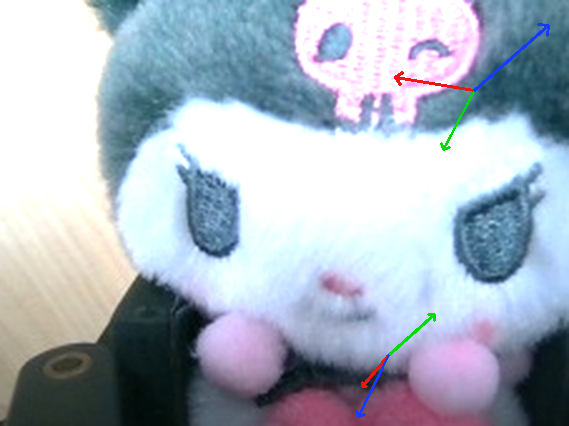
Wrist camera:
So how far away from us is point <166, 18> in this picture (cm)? Roughly 6.8 cm
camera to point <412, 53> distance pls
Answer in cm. Roughly 6.2 cm
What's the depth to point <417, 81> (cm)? Roughly 6.2 cm
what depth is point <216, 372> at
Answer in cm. Roughly 7.3 cm
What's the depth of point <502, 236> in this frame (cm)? Roughly 6.5 cm
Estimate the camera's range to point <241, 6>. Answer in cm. Roughly 6.5 cm
